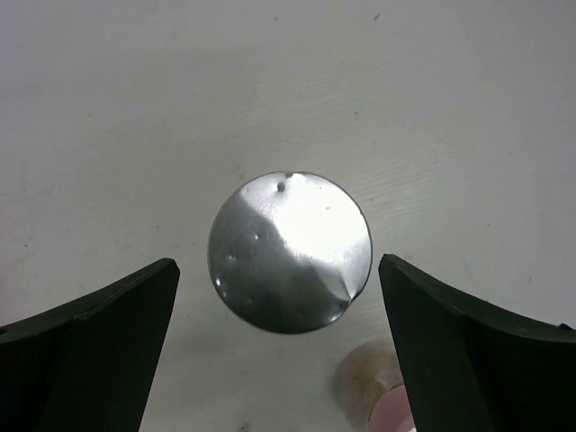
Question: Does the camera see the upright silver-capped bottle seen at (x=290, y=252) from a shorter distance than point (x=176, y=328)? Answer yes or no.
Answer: Yes.

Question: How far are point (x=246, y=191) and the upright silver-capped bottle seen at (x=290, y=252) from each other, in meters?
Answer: 0.027 m.

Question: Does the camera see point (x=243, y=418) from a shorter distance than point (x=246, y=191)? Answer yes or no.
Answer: No.

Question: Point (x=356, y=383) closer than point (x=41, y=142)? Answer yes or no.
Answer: Yes.

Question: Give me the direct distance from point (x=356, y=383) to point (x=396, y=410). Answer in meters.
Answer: 0.066 m.

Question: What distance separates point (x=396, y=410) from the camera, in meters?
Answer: 0.176 m.

